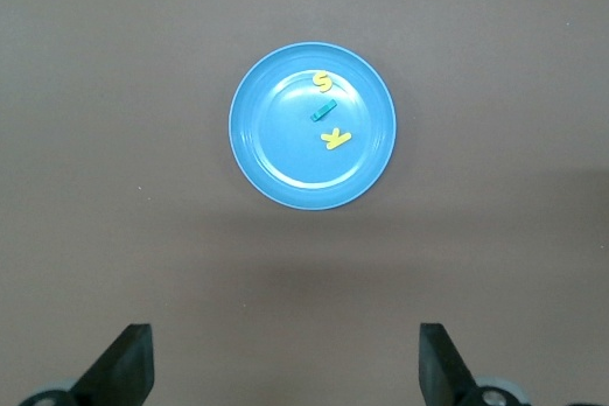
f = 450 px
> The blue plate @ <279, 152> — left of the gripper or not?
yes
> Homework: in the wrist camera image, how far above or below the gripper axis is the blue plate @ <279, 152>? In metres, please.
up by 0.041
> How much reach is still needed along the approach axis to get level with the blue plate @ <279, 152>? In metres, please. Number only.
0.396
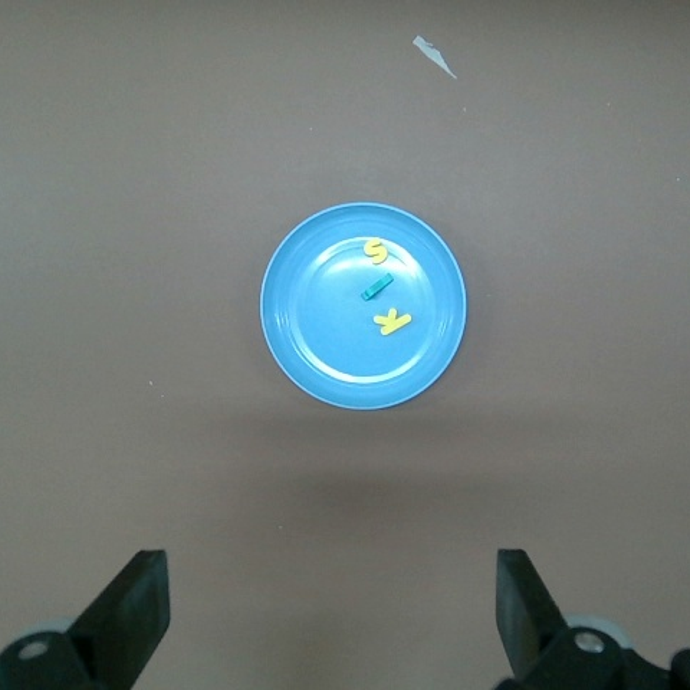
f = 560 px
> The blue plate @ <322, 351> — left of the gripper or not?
yes
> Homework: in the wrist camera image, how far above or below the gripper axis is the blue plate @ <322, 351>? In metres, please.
up by 0.028
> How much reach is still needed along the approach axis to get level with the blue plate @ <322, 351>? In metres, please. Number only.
0.395
